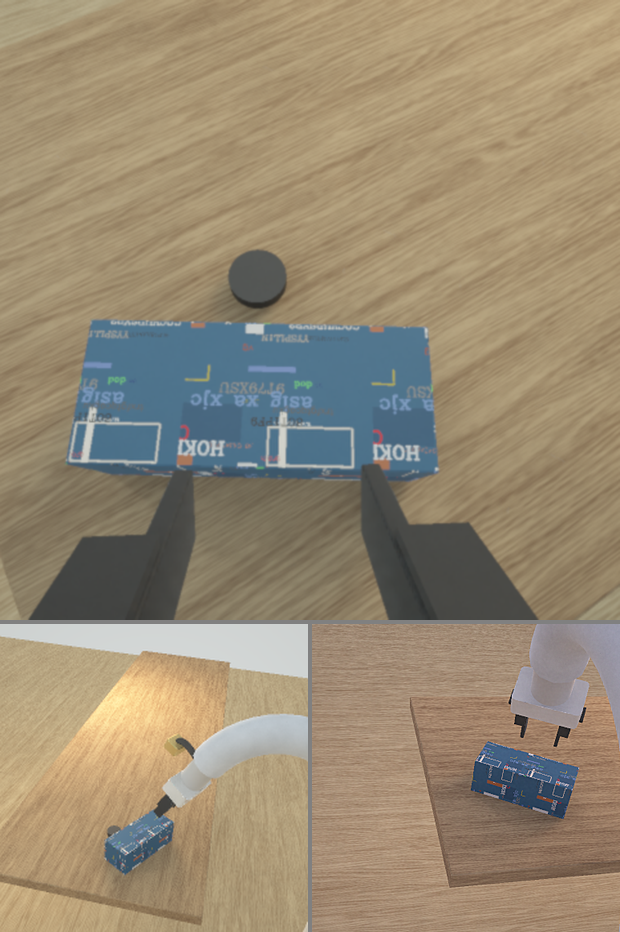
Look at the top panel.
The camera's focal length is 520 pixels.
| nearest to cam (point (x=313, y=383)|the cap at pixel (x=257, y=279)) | Point (x=313, y=383). |
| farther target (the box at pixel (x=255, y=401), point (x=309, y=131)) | Point (x=309, y=131). |
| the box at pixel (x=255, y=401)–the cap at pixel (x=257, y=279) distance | 11 cm. |
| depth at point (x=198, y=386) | 25 cm. |
